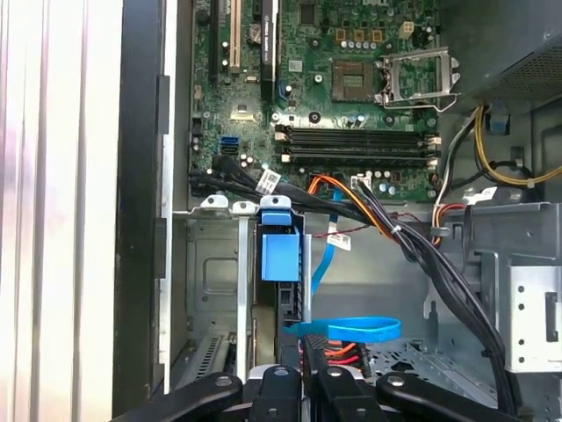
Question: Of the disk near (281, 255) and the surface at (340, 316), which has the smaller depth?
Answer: the disk near (281, 255)

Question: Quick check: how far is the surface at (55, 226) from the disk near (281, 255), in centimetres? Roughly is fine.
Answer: 27 centimetres

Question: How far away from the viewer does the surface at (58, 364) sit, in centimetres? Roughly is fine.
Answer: 34 centimetres

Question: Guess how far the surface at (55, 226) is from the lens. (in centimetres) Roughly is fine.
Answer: 34 centimetres

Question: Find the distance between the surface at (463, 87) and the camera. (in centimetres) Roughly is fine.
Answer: 32 centimetres

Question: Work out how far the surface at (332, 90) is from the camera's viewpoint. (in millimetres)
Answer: 344 millimetres

